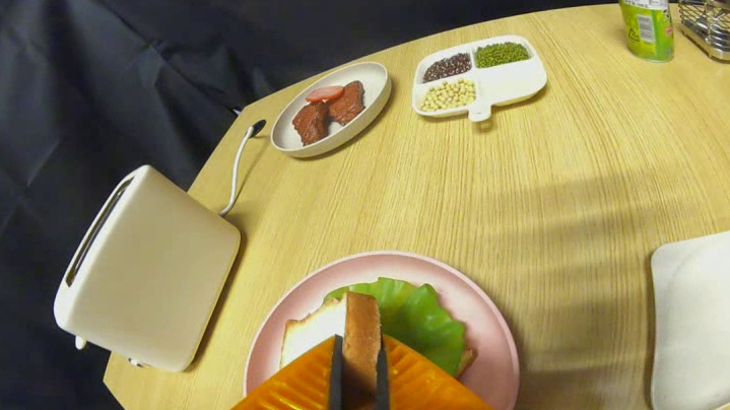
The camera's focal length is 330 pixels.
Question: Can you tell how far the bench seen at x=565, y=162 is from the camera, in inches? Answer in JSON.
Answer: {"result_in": 9.4}

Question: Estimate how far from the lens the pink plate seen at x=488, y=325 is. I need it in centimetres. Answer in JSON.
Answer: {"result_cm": 17.7}

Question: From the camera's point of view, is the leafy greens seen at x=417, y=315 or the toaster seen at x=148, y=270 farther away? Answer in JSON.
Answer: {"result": "toaster"}

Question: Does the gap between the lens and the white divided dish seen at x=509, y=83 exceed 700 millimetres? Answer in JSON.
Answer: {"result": false}

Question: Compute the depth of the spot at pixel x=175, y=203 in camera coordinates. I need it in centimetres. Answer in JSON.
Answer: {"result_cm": 30.4}

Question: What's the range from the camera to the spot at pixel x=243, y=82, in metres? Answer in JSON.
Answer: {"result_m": 0.939}

